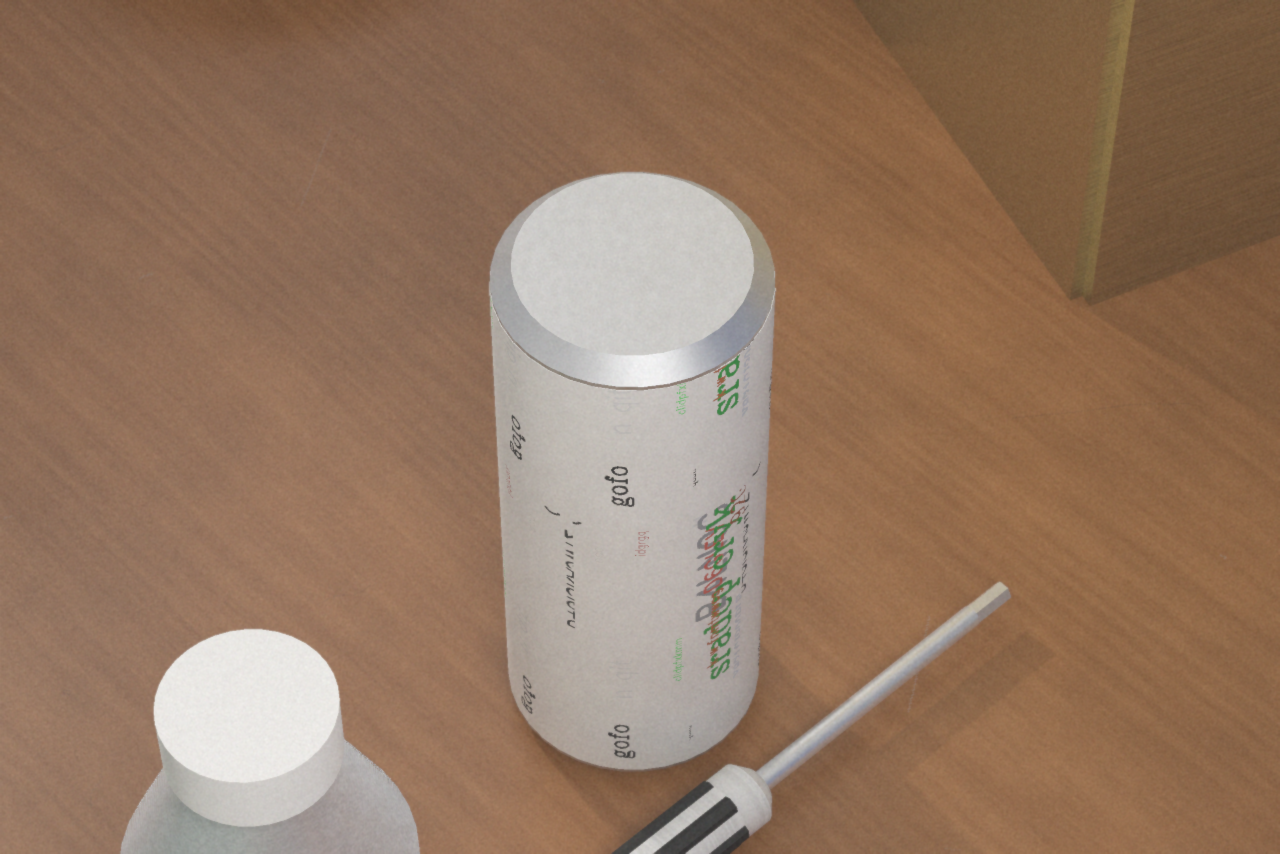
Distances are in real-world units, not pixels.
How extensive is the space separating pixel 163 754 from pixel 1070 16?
299mm

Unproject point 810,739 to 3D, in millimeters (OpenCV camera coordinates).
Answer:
(35, 65, 755)

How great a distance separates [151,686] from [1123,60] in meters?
0.247

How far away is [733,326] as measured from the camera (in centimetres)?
66.4

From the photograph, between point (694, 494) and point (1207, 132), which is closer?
point (694, 494)

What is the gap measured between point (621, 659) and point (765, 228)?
0.165 metres

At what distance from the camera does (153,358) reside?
0.832m

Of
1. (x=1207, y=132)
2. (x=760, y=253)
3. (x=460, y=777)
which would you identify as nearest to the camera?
(x=760, y=253)

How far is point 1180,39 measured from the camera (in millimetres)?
783

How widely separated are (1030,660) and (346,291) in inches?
7.26

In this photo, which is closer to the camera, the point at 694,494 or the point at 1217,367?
the point at 694,494

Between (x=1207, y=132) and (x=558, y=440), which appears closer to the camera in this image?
(x=558, y=440)

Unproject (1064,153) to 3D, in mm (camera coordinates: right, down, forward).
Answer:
(95, -61, 817)

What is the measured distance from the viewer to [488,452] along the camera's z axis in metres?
0.815

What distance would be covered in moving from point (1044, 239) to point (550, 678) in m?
0.180

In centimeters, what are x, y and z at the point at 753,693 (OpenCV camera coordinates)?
(2.4, 5.6, 76.7)

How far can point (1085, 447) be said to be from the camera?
32.13 inches

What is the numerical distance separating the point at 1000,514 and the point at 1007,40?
109 mm

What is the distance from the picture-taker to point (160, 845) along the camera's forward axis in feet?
1.990

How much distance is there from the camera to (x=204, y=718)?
58.8 cm

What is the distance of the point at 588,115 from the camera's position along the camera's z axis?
88.0cm

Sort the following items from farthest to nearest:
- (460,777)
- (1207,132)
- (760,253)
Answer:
1. (1207,132)
2. (460,777)
3. (760,253)

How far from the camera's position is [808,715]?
771mm
